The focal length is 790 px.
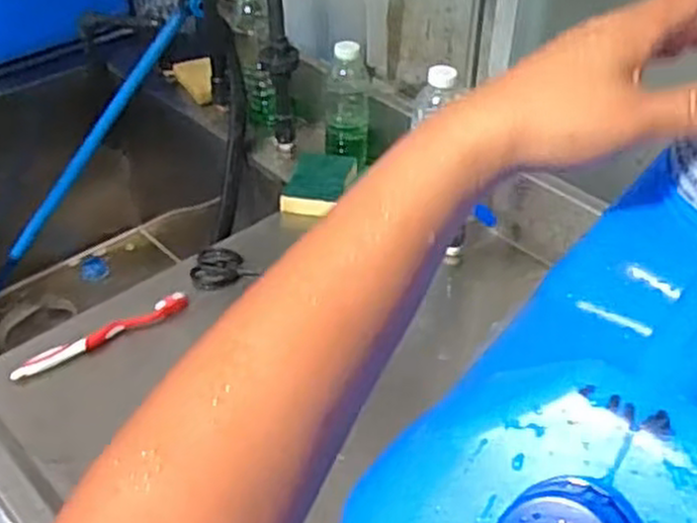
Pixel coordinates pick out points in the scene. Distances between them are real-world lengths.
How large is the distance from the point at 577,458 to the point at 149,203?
154.7 cm

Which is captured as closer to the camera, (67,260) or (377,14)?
(377,14)

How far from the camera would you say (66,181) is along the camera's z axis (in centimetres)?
128.0

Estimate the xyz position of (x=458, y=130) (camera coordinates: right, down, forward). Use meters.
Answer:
(0.042, -0.051, 0.302)

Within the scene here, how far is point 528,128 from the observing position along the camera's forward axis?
0.30 metres

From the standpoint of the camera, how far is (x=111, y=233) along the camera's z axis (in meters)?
1.53

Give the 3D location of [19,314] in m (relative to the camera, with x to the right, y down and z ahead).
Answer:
(-0.542, 0.088, 1.330)

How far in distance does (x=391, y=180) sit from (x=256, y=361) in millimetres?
84

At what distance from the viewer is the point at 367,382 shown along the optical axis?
314 millimetres

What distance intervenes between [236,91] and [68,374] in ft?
1.63

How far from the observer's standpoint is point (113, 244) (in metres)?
1.50

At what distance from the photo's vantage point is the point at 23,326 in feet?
4.36

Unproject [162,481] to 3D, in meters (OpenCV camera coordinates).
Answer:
(-0.062, 0.074, 0.269)

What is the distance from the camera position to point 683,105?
0.30 metres

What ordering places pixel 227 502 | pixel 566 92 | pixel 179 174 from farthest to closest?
pixel 179 174 → pixel 566 92 → pixel 227 502

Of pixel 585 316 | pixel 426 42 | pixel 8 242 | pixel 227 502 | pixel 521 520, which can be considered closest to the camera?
pixel 521 520

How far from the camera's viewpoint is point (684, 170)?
34.8 cm

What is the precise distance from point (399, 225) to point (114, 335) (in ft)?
2.00

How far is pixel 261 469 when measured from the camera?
276 millimetres

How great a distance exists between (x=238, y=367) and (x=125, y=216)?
1330 mm

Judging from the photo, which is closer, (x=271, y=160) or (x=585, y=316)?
(x=585, y=316)

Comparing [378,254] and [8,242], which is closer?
[378,254]

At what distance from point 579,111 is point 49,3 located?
49.40 inches
